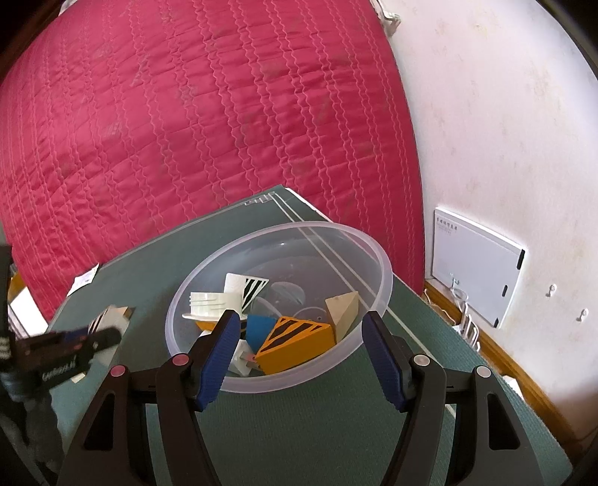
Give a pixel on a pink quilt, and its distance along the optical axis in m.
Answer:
[187, 131], 0.498 m

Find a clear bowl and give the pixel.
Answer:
[378,262]

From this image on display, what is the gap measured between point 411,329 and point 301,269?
148 millimetres

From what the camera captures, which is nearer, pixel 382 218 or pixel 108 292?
pixel 108 292

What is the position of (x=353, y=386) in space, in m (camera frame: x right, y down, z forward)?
(0.039, 0.096, 0.142)

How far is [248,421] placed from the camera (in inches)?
5.20

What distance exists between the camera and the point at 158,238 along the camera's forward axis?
558mm

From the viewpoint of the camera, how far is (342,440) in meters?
0.108

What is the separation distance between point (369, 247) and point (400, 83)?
732 millimetres

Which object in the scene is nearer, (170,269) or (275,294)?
(275,294)

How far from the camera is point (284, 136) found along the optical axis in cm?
58.0

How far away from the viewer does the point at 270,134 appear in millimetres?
567

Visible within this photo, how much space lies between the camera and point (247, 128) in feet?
1.783

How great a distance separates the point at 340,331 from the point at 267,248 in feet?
0.557

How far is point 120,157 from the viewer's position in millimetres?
461

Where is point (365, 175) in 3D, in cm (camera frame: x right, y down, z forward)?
(20.8, -24.4, 68.0)

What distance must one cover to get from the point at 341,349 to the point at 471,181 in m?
0.721

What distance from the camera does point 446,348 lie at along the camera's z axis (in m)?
0.141

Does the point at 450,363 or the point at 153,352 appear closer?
the point at 450,363
